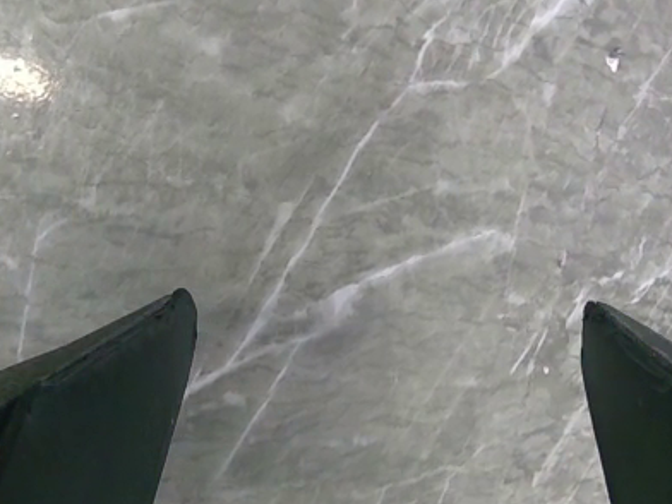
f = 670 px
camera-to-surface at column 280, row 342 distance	26.7 cm
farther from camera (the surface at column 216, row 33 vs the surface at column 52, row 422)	The surface at column 216, row 33
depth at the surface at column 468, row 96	29.0 cm
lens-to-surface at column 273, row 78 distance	25.3 cm
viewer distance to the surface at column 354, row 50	26.5 cm
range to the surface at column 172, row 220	24.4 cm
